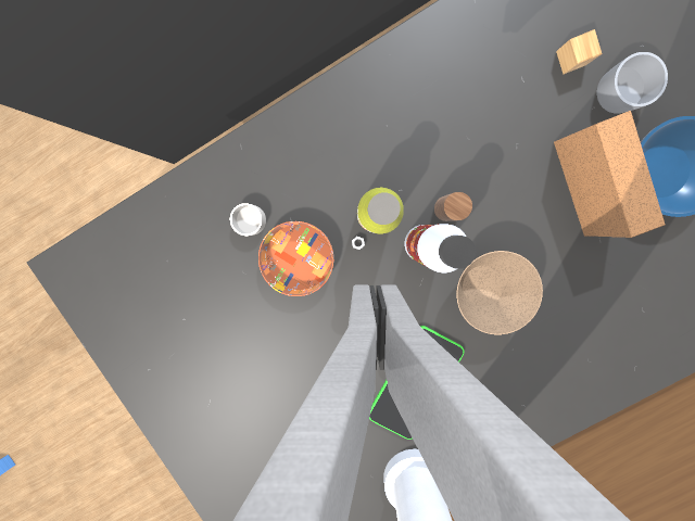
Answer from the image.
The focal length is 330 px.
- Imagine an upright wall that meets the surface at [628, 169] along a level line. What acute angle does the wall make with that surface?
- About 90 deg.
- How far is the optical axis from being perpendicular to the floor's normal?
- About 84 deg.
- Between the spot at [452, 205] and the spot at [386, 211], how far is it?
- About 0.124 m.
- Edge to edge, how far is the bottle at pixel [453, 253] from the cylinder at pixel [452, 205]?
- About 0.014 m.
